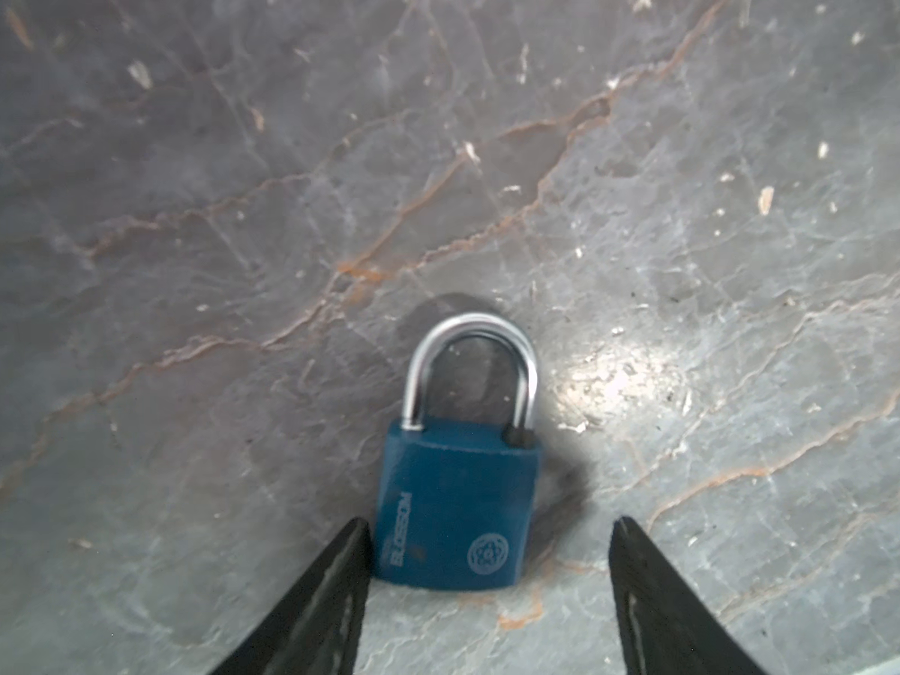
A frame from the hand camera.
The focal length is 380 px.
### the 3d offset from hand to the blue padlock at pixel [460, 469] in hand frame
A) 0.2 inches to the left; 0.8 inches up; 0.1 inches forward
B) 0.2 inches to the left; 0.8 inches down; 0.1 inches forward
A

